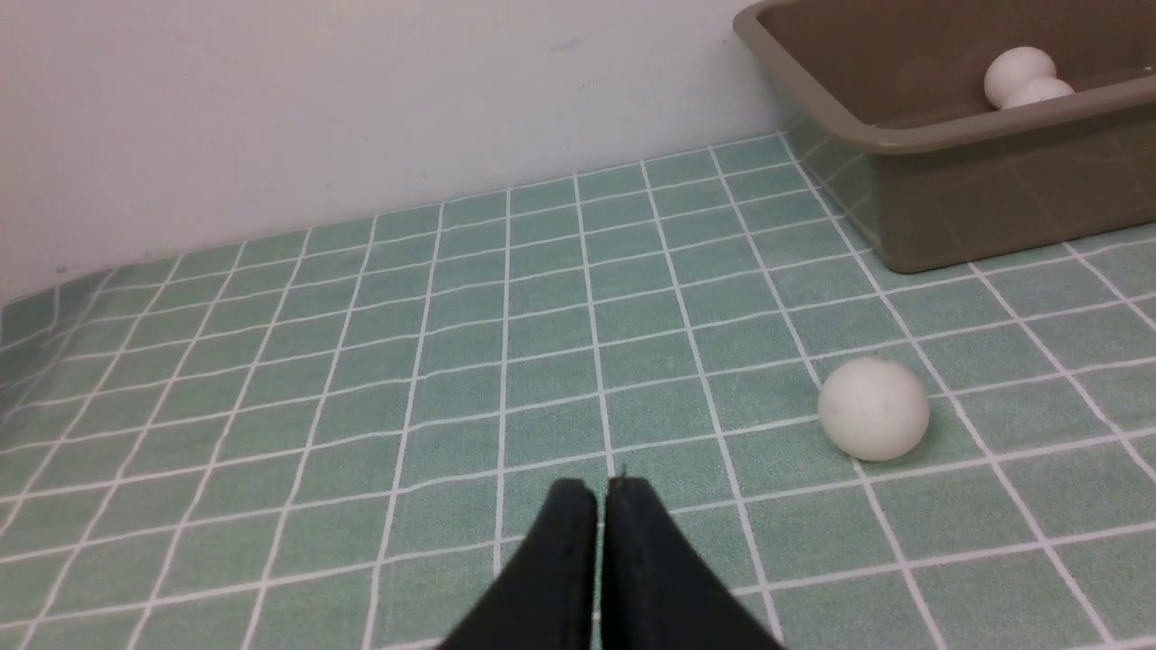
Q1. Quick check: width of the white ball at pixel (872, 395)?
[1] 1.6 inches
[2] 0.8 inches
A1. [1]

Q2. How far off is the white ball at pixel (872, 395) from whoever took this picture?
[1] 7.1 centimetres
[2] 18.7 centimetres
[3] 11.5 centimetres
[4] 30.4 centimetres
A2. [4]

